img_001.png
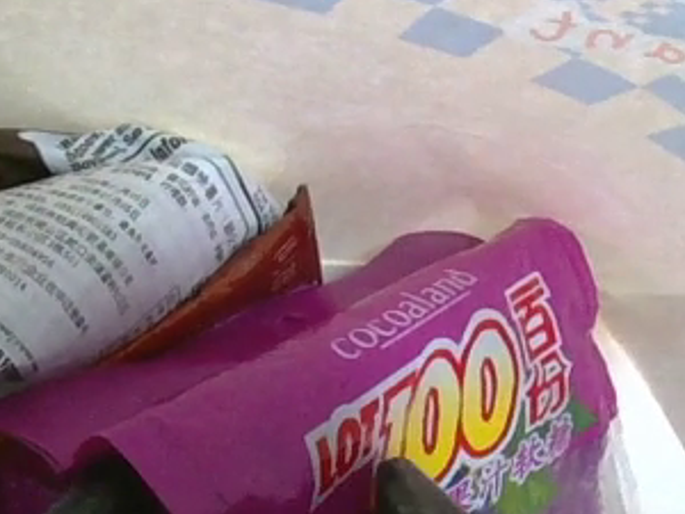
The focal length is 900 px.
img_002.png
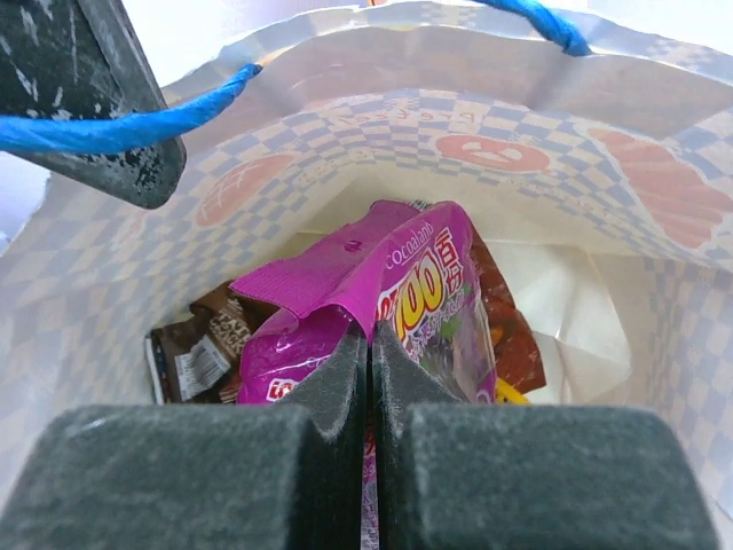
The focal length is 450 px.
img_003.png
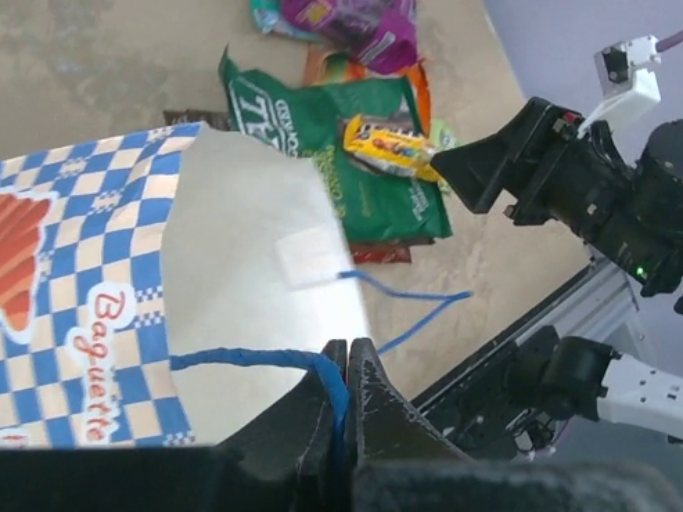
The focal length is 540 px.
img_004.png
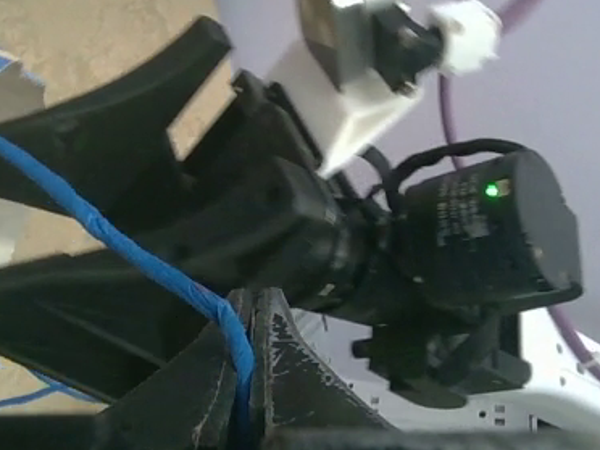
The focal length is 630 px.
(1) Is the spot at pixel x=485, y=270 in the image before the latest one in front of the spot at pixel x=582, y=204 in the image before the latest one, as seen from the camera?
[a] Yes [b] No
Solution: [b]
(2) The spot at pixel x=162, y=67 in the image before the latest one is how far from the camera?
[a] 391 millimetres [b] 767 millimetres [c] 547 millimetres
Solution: [c]
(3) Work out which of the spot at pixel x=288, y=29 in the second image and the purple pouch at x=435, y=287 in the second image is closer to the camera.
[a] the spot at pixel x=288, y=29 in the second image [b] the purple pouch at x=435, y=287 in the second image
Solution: [a]
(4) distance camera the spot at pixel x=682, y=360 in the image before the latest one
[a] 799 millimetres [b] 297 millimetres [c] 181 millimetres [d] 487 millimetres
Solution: [a]
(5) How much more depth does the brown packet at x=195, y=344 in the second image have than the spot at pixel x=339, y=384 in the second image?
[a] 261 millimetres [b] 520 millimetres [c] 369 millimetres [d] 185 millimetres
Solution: [d]
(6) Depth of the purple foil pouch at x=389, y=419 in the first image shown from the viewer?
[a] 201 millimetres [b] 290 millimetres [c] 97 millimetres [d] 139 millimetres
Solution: [d]
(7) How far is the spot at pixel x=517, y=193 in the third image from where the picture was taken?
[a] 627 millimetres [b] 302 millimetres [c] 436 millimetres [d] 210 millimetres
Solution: [c]
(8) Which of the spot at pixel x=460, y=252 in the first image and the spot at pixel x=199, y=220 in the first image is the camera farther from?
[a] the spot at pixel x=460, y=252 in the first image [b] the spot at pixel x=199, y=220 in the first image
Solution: [a]
